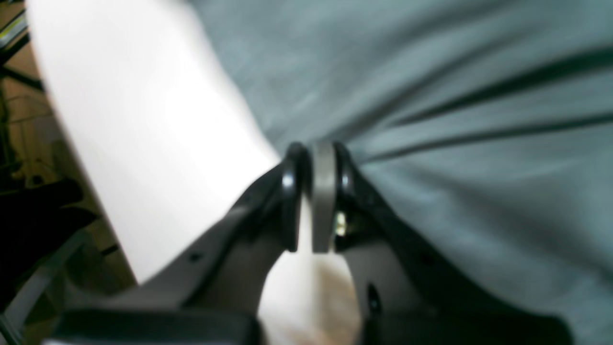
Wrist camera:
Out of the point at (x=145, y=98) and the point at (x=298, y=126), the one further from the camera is the point at (x=145, y=98).
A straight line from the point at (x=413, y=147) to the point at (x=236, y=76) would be 9.6 cm long.
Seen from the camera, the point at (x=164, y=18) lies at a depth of 14.2 cm.
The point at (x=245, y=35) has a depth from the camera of 12.8 cm.
